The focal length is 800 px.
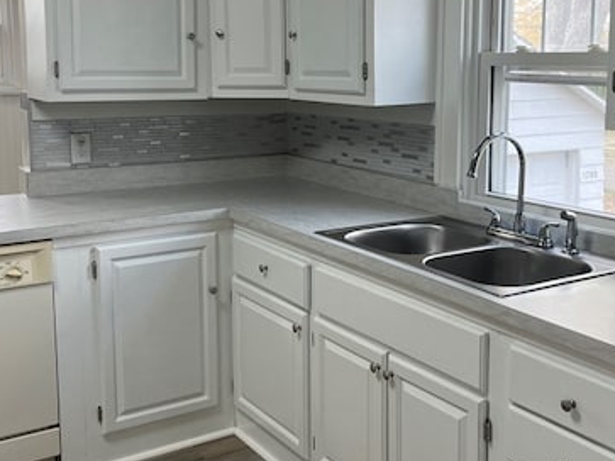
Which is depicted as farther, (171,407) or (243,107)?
(243,107)

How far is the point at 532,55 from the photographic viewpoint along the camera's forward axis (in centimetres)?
248

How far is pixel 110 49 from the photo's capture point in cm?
295

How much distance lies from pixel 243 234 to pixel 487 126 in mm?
948

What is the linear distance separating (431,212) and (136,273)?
107 centimetres

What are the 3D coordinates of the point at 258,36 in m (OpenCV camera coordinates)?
(-0.19, -0.76, 3.07)

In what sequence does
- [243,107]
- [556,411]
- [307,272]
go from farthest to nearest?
[243,107], [307,272], [556,411]

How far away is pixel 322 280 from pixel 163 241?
0.69 meters

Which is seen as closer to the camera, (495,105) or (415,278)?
(415,278)

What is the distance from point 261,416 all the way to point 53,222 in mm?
1003

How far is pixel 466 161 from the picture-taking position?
2770 mm

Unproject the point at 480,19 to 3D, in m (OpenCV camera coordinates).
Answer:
(0.59, -0.71, 2.65)

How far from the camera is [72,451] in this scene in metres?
2.85

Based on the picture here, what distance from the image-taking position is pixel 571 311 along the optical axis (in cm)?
177

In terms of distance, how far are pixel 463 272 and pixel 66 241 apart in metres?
1.31

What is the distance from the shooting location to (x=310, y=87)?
2965 millimetres

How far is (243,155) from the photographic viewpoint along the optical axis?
3635 mm

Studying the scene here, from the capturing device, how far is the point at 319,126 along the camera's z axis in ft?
11.5

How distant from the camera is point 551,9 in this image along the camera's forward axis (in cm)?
247

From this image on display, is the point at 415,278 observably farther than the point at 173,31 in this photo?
No

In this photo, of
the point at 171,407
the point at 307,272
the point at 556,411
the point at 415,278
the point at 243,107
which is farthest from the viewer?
the point at 243,107

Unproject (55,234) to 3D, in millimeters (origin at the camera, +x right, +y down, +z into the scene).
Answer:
(-836, 12, 2658)

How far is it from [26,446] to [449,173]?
1721 millimetres
